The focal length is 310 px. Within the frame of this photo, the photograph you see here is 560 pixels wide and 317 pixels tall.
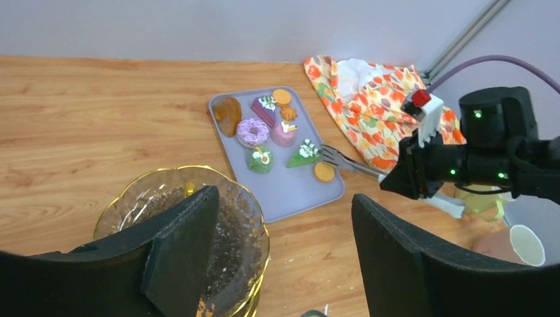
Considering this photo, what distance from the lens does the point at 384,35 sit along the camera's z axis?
31.96 inches

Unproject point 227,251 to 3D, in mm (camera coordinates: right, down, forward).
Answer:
(-52, 93, 305)

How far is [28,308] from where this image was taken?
0.149 feet

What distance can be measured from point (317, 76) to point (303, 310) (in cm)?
55.5

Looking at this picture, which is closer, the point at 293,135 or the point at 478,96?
the point at 478,96

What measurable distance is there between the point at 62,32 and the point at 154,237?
68.0 cm

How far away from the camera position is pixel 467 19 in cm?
83.5

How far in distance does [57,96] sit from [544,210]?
112.9 cm

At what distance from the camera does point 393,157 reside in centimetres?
71.0

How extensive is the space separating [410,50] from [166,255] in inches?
38.32

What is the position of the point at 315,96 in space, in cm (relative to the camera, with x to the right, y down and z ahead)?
(9.2, -15.7, 77.9)

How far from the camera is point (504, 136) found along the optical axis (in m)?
0.35

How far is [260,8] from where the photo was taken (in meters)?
0.65

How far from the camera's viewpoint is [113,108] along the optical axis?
60.5 cm

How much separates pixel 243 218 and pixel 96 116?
17.12 inches

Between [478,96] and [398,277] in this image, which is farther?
[478,96]

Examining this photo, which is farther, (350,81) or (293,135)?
(350,81)

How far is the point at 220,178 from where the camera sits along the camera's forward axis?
0.33 meters

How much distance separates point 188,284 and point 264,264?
19.9 centimetres

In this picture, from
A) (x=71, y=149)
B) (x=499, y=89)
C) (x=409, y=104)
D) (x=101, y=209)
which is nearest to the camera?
(x=499, y=89)

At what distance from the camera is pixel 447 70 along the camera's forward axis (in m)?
0.96

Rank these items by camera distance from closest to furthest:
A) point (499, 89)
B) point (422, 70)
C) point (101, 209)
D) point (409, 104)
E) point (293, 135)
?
point (499, 89), point (409, 104), point (101, 209), point (293, 135), point (422, 70)

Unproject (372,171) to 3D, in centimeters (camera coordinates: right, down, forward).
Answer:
(19.8, 2.7, 64.8)
